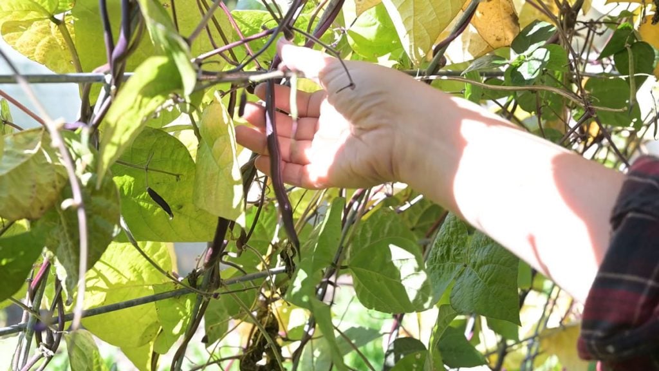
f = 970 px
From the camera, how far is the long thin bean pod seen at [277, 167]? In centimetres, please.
approx. 84.6 centimetres
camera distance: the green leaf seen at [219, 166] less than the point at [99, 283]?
yep
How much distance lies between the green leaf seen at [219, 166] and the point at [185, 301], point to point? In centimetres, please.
approx. 23.6 centimetres
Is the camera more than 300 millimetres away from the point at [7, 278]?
yep
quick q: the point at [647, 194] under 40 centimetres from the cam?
nope
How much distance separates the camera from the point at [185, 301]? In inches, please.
approx. 39.6 inches
